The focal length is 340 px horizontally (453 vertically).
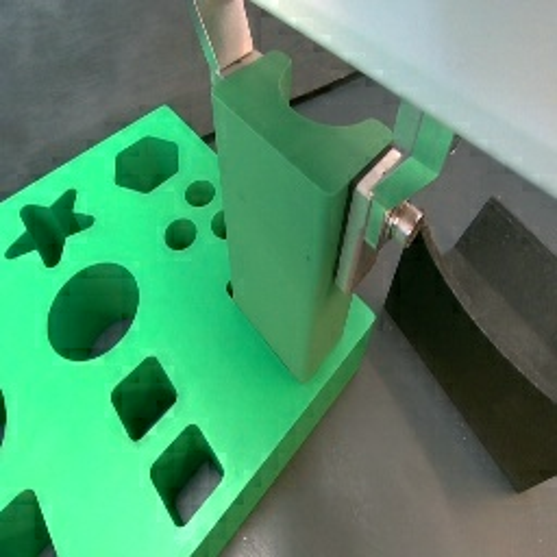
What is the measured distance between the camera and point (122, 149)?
0.896 feet

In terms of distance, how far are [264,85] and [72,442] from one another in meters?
0.156

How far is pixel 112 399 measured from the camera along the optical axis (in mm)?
179

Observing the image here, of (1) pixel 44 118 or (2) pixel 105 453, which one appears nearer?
(2) pixel 105 453

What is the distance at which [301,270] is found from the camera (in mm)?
132

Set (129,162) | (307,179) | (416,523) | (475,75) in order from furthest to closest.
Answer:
1. (129,162)
2. (416,523)
3. (307,179)
4. (475,75)

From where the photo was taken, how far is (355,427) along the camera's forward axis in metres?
0.221

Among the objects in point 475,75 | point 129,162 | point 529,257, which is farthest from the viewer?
point 129,162

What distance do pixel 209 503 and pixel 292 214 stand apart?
0.350ft

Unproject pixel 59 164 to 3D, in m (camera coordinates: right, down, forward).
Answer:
(-0.192, -0.079, 0.305)

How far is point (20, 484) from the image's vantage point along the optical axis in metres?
0.159

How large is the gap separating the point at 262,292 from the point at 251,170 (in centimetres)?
5.2

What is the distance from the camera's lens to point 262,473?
0.172 m

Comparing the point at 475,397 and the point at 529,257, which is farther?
the point at 529,257

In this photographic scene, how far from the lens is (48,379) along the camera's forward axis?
0.183 meters

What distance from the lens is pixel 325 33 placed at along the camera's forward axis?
0.255ft

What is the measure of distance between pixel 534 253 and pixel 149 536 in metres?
0.283

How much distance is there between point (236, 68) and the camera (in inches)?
5.38

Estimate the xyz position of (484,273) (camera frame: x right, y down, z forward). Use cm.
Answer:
(16.7, -0.5, 26.6)

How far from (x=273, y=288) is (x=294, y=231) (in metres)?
0.037

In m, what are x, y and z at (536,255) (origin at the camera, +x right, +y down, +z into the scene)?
(0.193, -0.014, 0.246)

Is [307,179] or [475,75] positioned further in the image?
[307,179]
